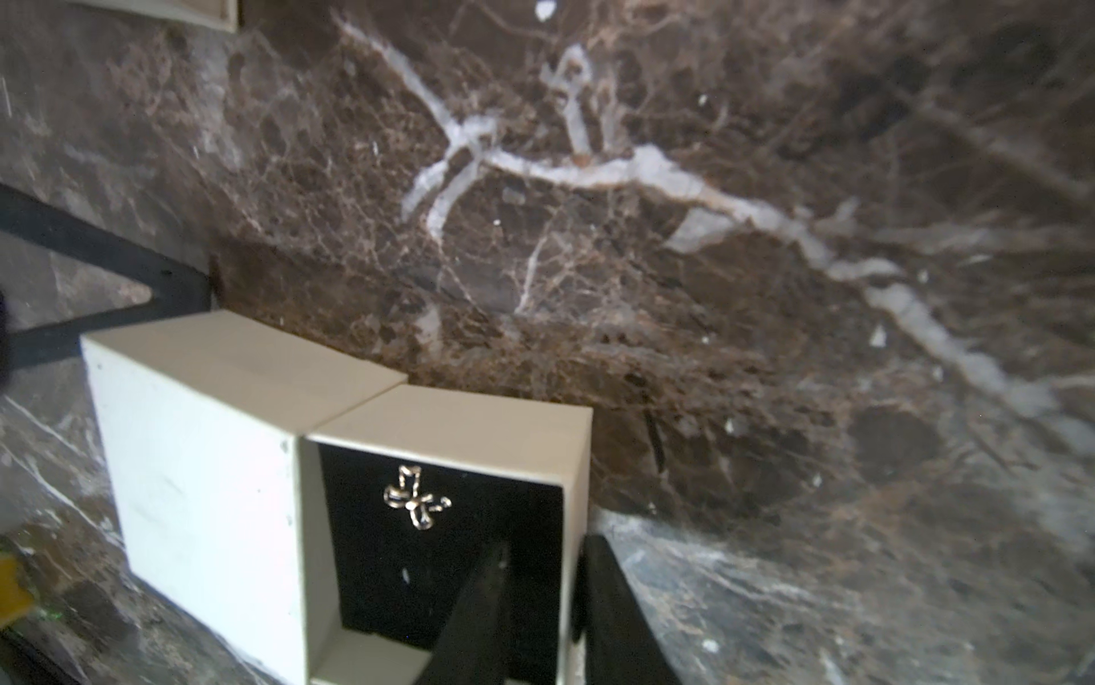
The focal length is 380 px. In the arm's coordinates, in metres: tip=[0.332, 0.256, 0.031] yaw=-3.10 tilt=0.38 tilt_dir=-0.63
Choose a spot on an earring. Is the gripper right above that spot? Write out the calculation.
Earring: pixel (417, 503)
Where the gripper would land: (548, 559)
Error right in the image ≈ -0.035 m
Error up in the image ≈ 0.009 m
Image right, in the arm's axes = (cos(yaw), sin(yaw)) = (cos(-3.10), sin(-3.10)) = (-0.999, -0.042)
Image up, in the arm's axes = (-sin(yaw), cos(yaw)) = (0.042, -0.999)
Move = error right × image right + error up × image up = -0.035 × (-0.999, -0.042) + 0.009 × (0.042, -0.999) = (0.035, -0.008) m
Goal = tip + move = (0.332, 0.256) + (0.035, -0.008) = (0.367, 0.248) m
Distance to move = √(0.035² + (-0.008)²) = 0.036 m
Lined up (within 0.02 m)? 0.036 ≥ 0.02, so no
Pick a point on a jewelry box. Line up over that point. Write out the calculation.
Jewelry box: pixel (195, 462)
Where the gripper would land: (548, 559)
Error right in the image ≈ -0.088 m
Error up in the image ≈ 0.020 m
Image right, in the arm's axes = (cos(yaw), sin(yaw)) = (cos(-3.10), sin(-3.10)) = (-0.999, -0.042)
Image up, in the arm's axes = (-sin(yaw), cos(yaw)) = (0.042, -0.999)
Move = error right × image right + error up × image up = -0.088 × (-0.999, -0.042) + 0.020 × (0.042, -0.999) = (0.089, -0.016) m
Goal = tip + move = (0.332, 0.256) + (0.089, -0.016) = (0.421, 0.240) m
Distance to move = √(0.089² + (-0.016)²) = 0.090 m
Lined up before the move (within 0.02 m)? 0.090 ≥ 0.02, so no
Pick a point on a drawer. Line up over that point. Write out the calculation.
Drawer: pixel (455, 423)
Where the gripper would land: (548, 559)
Error right in the image ≈ -0.023 m
Error up in the image ≈ 0.032 m
Image right, in the arm's axes = (cos(yaw), sin(yaw)) = (cos(-3.10), sin(-3.10)) = (-0.999, -0.042)
Image up, in the arm's axes = (-sin(yaw), cos(yaw)) = (0.042, -0.999)
Move = error right × image right + error up × image up = -0.023 × (-0.999, -0.042) + 0.032 × (0.042, -0.999) = (0.024, -0.031) m
Goal = tip + move = (0.332, 0.256) + (0.024, -0.031) = (0.356, 0.225) m
Distance to move = √(0.024² + (-0.031)²) = 0.039 m
Lined up before the move (within 0.02 m)? 0.039 ≥ 0.02, so no
